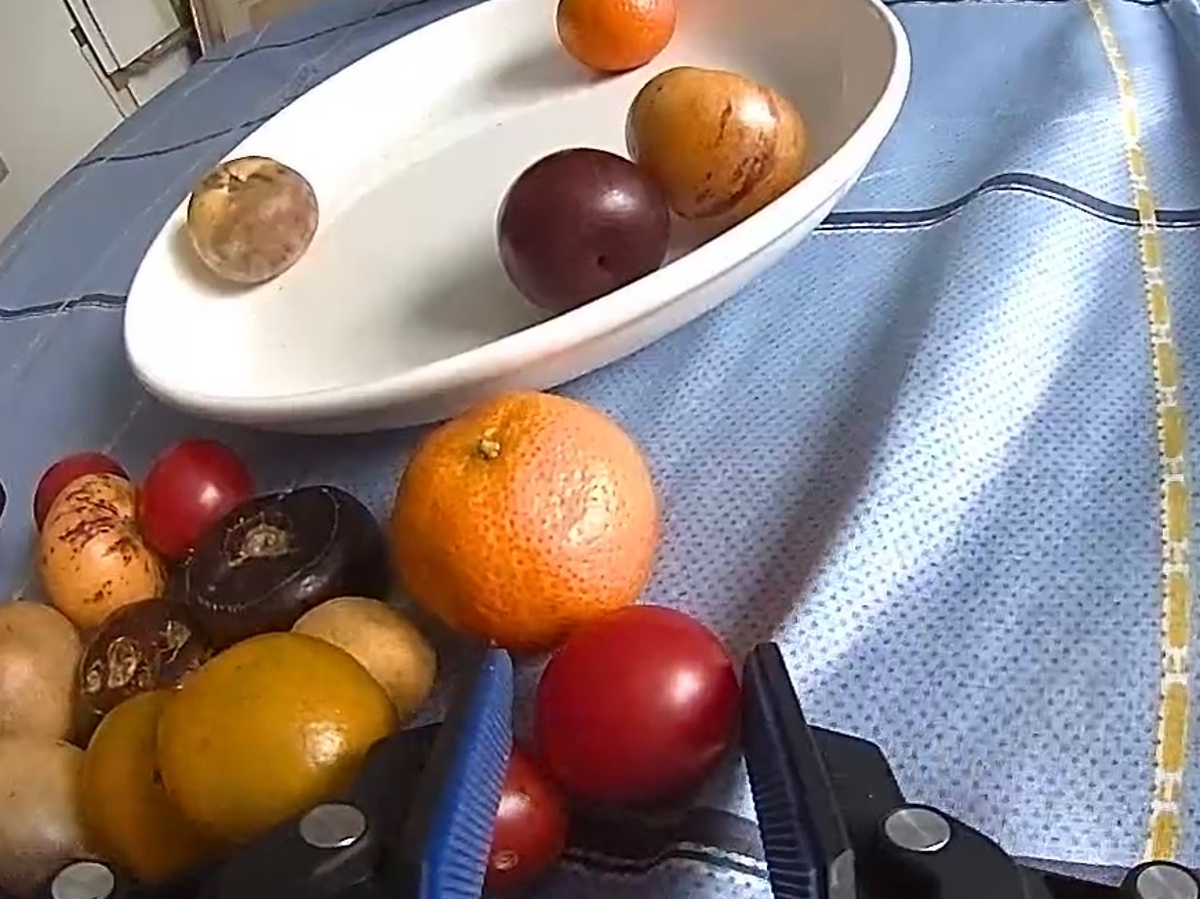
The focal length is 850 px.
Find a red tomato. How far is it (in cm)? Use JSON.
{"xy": [635, 712], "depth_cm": 11.3}
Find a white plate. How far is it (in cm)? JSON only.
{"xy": [397, 320], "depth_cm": 22.9}
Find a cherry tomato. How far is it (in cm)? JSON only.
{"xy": [535, 825], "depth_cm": 11.6}
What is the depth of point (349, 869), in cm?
7.3
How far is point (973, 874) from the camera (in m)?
0.069
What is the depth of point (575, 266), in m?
0.184
